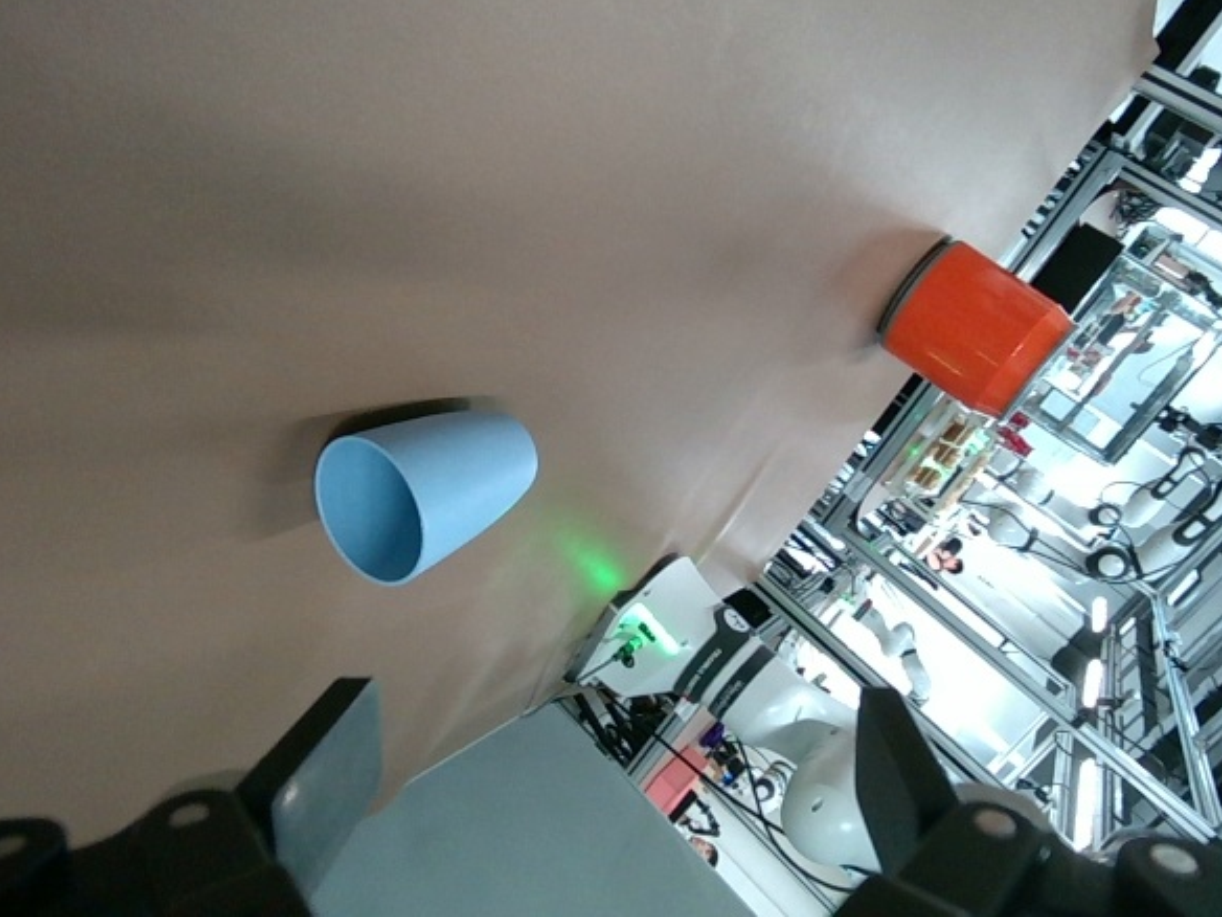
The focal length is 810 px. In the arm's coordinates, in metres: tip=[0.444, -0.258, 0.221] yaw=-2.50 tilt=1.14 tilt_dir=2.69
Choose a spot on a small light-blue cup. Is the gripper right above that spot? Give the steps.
Small light-blue cup: at (400, 524)
Spot straight below the gripper: (93, 184)
Offset right in the picture ≈ 0.013 m
Offset up in the picture ≈ -0.248 m
Picture right, in the arm's axes = (cos(yaw), sin(yaw)) = (cos(-2.50), sin(-2.50)) = (-0.801, -0.598)
Picture up, in the arm's axes = (-sin(yaw), cos(yaw)) = (0.598, -0.801)
Move = offset right * picture right + offset up * picture up = 0.013 * (-0.801, -0.598) + (-0.248) * (0.598, -0.801) = (-0.159, 0.191) m
Goal = tip + move = (0.444, -0.258) + (-0.159, 0.191) = (0.285, -0.067) m
Length of the move = sqrt((-0.159)^2 + 0.191^2) = 0.249 m
Lined up (within 0.02 m)? 0.249 >= 0.02, so no
